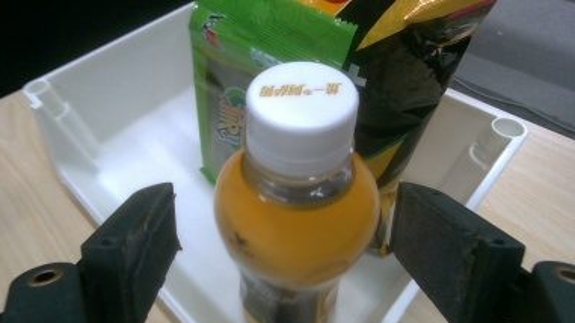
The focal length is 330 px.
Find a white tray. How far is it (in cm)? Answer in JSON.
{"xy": [113, 101], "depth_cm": 30.4}
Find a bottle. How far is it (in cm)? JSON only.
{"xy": [298, 199], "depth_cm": 9.7}
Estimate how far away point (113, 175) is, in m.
0.294
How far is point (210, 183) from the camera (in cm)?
28.2
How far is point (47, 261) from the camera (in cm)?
24.7
